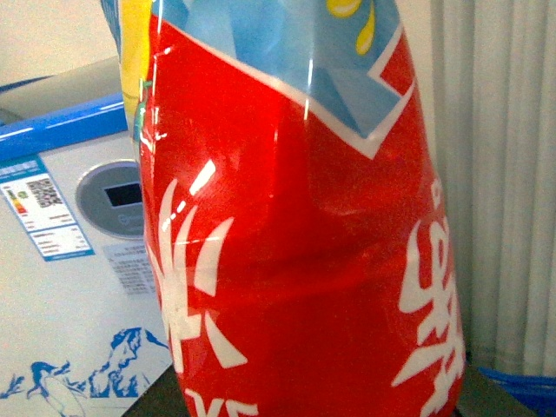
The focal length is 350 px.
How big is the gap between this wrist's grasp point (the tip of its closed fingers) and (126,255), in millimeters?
274

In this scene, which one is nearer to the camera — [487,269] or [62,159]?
[62,159]

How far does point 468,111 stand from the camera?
55.1cm

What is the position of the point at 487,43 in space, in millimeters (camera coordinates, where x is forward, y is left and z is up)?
(479, -293, 238)

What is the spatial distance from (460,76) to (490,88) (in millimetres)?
56

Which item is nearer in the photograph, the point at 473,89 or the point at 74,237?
the point at 74,237

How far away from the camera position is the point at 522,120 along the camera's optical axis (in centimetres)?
47.8

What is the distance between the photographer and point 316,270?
60 mm

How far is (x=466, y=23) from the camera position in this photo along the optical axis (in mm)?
499

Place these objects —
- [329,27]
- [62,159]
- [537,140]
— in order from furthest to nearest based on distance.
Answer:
[537,140], [62,159], [329,27]

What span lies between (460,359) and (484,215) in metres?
0.601

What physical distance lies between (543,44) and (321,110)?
0.507 metres

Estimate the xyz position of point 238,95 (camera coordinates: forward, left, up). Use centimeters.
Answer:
(6.1, 0.7, 2.1)

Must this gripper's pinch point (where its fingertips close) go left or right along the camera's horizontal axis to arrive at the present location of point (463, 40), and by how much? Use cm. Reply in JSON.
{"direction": "right", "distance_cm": 26.9}

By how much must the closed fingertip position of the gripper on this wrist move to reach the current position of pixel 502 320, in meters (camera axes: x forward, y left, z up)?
(0.519, -0.397, -0.172)

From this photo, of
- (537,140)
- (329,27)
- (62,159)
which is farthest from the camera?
(537,140)

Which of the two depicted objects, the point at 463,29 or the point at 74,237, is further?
the point at 463,29

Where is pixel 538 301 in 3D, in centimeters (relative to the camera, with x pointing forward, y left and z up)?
(53.2, -40.4, -13.9)

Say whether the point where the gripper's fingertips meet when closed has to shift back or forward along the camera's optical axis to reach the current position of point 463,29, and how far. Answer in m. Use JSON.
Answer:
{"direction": "forward", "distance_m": 0.406}

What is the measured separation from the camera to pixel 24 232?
33.7cm

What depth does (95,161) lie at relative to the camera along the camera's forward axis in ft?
0.936

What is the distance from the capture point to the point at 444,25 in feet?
1.736

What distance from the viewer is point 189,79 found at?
6.3cm

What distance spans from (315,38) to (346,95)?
0.43 inches

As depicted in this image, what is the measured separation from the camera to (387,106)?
0.216ft

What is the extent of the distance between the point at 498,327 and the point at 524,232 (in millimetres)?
217

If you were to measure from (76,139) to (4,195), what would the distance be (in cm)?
11.0
